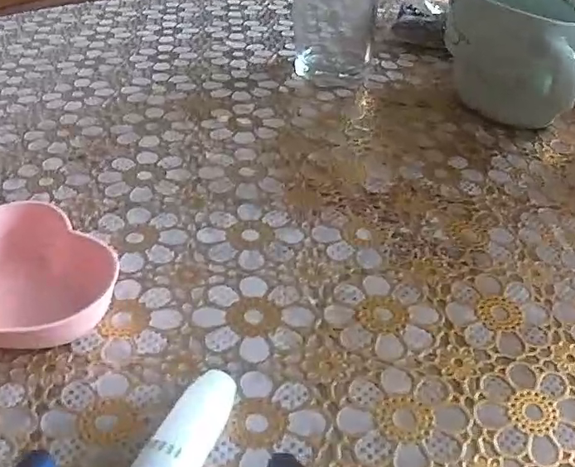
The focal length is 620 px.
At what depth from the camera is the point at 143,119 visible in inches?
13.01

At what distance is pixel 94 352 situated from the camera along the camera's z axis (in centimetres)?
21.0

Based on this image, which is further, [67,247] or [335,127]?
[335,127]

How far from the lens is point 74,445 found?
0.180 m

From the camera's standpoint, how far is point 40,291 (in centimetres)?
22.7

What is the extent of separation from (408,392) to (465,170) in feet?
0.474

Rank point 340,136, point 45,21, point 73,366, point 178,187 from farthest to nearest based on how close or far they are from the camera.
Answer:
1. point 45,21
2. point 340,136
3. point 178,187
4. point 73,366

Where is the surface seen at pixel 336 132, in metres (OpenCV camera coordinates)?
(0.027, -0.054, 0.327)

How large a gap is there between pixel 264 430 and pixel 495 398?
8.4 centimetres

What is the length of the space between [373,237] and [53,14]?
1.157 ft

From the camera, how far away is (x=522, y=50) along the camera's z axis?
0.300m

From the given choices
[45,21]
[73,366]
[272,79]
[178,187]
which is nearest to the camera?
[73,366]

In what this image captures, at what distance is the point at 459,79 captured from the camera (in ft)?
1.155

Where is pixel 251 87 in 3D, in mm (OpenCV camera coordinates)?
(-19, -87, 362)

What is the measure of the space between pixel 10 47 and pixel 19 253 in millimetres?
254

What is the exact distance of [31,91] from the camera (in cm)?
35.9

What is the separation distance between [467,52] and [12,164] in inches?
10.05

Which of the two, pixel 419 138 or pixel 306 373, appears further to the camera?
pixel 419 138

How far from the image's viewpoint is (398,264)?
0.831 feet

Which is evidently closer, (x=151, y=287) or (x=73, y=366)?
(x=73, y=366)

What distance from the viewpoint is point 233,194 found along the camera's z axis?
0.282 m

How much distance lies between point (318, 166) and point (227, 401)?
5.86 inches

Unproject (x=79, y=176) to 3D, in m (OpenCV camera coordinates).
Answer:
(-0.100, -0.029, 0.289)
